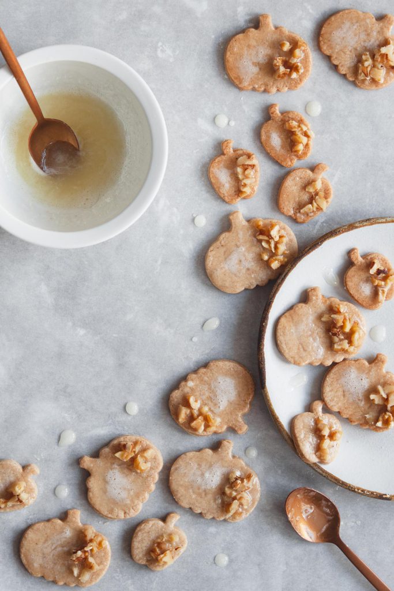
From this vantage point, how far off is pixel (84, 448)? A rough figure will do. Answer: 59 centimeters
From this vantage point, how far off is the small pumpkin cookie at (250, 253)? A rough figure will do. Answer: 59 centimeters
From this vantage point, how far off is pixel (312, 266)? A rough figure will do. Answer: 58 centimeters
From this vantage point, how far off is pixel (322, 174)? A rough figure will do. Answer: 60 centimeters
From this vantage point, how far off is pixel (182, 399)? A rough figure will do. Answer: 59 centimeters
